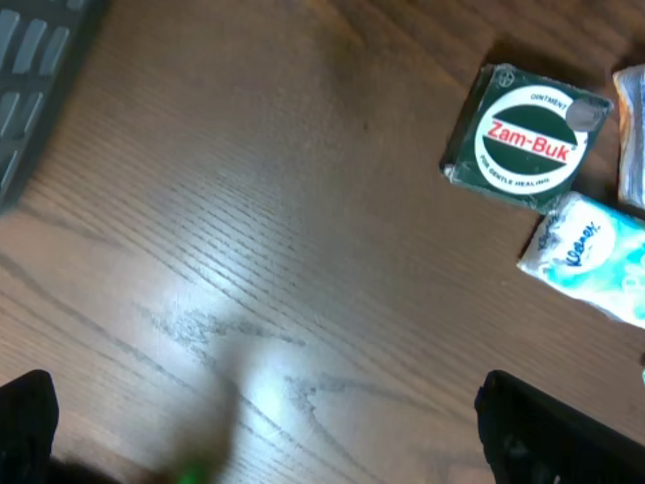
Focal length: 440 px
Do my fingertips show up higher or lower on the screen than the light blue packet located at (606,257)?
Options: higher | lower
lower
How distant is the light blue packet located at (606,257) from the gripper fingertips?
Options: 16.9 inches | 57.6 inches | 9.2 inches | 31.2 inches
9.2 inches
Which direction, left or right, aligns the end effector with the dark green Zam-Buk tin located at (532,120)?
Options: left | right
right
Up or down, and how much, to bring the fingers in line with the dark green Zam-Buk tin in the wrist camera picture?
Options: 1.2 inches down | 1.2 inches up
1.2 inches up
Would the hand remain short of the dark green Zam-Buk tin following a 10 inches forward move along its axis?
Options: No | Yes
No
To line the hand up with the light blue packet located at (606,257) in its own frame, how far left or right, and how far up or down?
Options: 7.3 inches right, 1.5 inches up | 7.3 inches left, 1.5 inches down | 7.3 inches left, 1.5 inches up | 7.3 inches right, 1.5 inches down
7.3 inches right, 1.5 inches down
